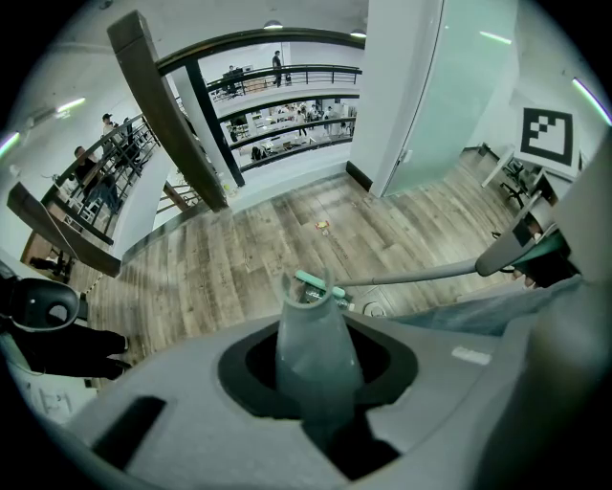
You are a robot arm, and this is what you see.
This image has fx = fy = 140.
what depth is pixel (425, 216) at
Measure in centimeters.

91.7 centimeters

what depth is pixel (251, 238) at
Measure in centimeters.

86.0 centimeters

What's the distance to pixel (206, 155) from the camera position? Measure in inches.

30.4 inches

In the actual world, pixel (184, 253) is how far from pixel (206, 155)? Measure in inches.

27.4 inches

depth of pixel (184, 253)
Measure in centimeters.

82.3 centimeters

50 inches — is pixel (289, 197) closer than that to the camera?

yes

